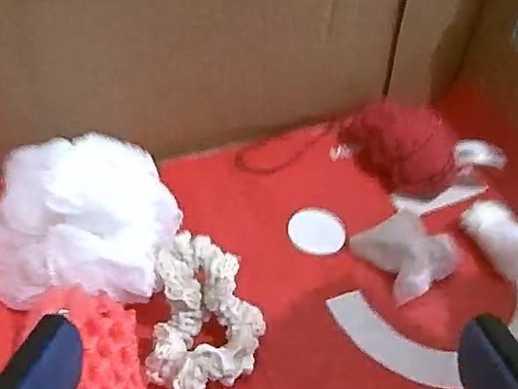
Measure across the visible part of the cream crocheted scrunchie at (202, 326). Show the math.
Physical span ≈ 4.3 cm
Edges: (169, 313), (265, 326)
Span in the image = √((265 - 169)² + (326 - 313)²) = 97 px
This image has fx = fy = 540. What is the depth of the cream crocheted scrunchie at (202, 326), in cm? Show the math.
Distance = focal length · physical span / span in the image = 540 · 4.3 / 97 = 23.9 cm
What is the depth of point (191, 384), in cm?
20.7
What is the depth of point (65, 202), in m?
0.217
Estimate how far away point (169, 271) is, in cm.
22.8
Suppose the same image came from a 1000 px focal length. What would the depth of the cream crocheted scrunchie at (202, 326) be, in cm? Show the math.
Distance = focal length · physical span / span in the image = 1000 · 4.3 / 97 = 44.3 cm
